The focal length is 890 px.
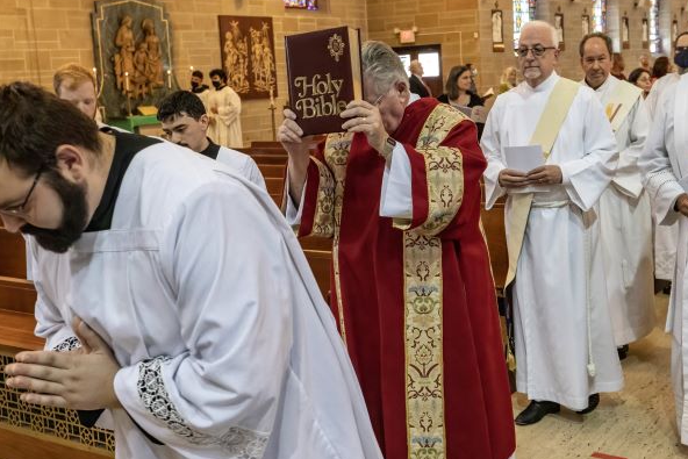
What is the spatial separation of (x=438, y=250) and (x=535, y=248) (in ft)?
5.01

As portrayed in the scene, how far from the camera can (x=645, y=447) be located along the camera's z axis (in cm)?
398

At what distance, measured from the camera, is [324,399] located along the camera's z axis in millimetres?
1917

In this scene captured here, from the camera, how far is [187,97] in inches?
154

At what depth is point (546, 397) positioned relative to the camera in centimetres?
429

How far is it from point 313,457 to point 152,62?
10338 mm

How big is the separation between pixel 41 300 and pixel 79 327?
0.38 metres

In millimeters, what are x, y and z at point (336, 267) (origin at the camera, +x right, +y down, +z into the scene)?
(-23, 127, 2970)

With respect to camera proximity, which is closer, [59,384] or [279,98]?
[59,384]

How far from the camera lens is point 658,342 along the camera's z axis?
220 inches

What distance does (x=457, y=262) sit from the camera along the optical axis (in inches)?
112

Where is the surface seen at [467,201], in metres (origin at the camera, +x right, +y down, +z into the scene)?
(0.39, -0.09, 2.81)

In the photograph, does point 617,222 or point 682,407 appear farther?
point 617,222

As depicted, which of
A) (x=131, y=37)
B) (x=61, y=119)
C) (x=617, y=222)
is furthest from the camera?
(x=131, y=37)

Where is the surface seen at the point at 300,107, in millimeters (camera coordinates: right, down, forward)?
(-121, -344, 2507)

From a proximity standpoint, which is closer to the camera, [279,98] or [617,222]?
[617,222]

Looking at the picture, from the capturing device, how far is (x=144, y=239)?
5.39 ft

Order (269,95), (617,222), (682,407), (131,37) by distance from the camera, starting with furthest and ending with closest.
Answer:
(269,95)
(131,37)
(617,222)
(682,407)

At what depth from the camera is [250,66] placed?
42.7 ft

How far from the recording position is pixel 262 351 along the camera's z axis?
5.29 ft

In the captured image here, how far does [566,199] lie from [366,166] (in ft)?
5.42

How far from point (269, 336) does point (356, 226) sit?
4.33ft

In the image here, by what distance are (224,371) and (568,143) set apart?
304cm
